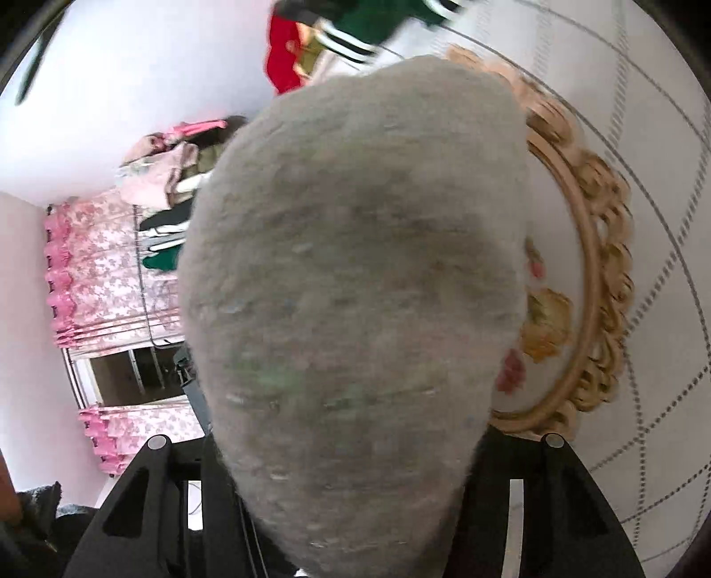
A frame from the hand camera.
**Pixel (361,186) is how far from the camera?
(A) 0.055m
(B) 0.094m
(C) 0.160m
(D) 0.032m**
(A) 0.055m

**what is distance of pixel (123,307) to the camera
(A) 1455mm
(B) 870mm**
(A) 1455mm

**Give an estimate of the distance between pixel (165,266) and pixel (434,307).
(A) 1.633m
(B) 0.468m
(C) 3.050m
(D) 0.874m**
(A) 1.633m

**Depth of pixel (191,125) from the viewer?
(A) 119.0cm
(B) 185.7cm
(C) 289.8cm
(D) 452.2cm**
(A) 119.0cm

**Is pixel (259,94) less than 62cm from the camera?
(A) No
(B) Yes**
(A) No

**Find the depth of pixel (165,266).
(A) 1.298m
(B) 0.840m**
(A) 1.298m

